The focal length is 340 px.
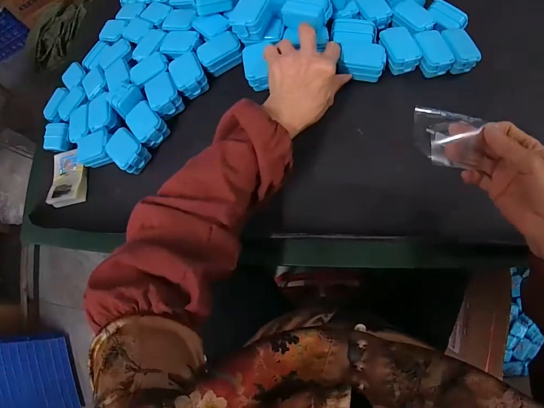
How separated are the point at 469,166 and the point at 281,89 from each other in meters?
0.212

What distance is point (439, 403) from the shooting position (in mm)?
212

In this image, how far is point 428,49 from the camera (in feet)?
1.217

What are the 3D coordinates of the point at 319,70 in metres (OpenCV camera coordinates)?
(0.047, -0.146, 0.346)

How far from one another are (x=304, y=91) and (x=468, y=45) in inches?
9.65

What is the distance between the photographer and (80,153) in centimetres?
45.1

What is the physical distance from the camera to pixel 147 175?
0.467 meters

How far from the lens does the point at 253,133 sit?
308mm

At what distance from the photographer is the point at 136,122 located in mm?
430

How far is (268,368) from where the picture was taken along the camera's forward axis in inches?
9.88

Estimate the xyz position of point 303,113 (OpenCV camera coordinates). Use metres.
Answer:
(0.030, -0.095, 0.341)

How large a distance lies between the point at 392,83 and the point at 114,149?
38.9 centimetres

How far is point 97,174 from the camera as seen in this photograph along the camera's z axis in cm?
47.6

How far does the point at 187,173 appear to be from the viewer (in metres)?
0.308

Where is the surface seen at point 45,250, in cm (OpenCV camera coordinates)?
(-113.7, 21.1, 138.7)

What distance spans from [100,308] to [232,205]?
14.9 centimetres

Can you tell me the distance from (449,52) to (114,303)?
46.0cm
